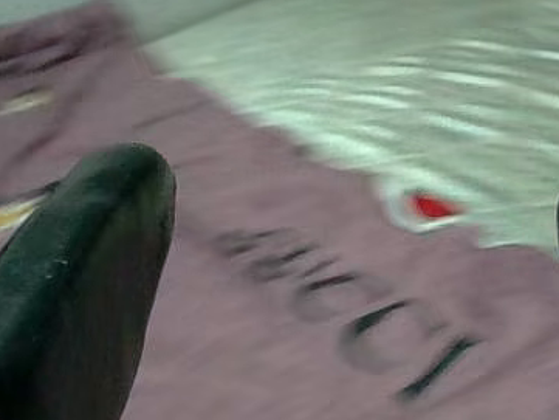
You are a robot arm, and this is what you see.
Query: Compared with the spot at pixel (67,301), is the spot at pixel (288,419) closer to the camera? Write 1 for yes and 0 for no.
Result: 0
Query: Compared with the spot at pixel (552,378), is the spot at pixel (448,265) closer to the camera? Write 1 for yes and 0 for no.
Result: 0
Query: Compared with the spot at pixel (270,287), is the spot at pixel (42,287) closer to the camera? Write 1 for yes and 0 for no.
Result: 1
